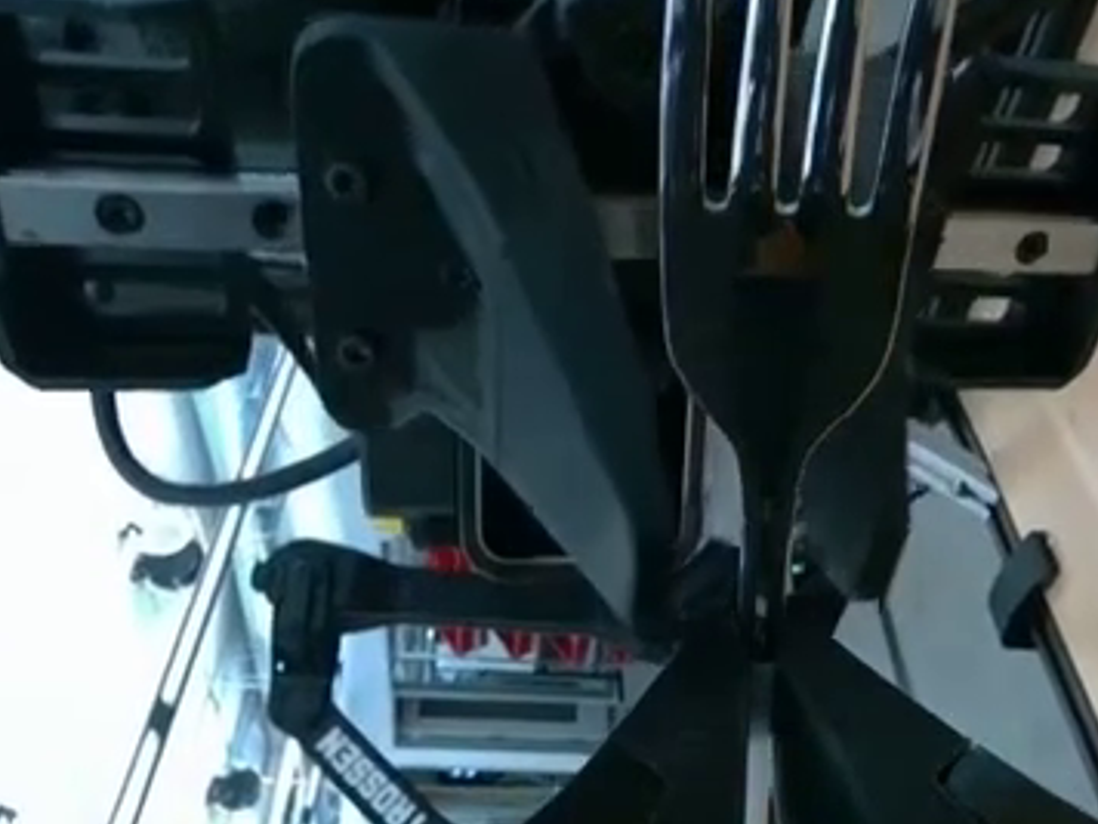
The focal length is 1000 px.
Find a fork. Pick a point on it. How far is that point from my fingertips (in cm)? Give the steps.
Where the fingertips would meet: at (770, 654), depth ≈ 10.9 cm
Fork: at (788, 236), depth ≈ 9.7 cm
Forward = object depth − fingertip depth = 9.7 − 10.9 = -1.2 cm
Right of the fingertips ≈ 0.1 cm
Down from the fingertips ≈ -4.3 cm
Straight-line distance = √(forward² + right² + down²) = √((-1.2)² + 0.1² + (-4.3)²) = 4.5 cm
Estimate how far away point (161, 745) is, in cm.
366.7
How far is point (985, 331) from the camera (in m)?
0.186
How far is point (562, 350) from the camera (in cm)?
9.7
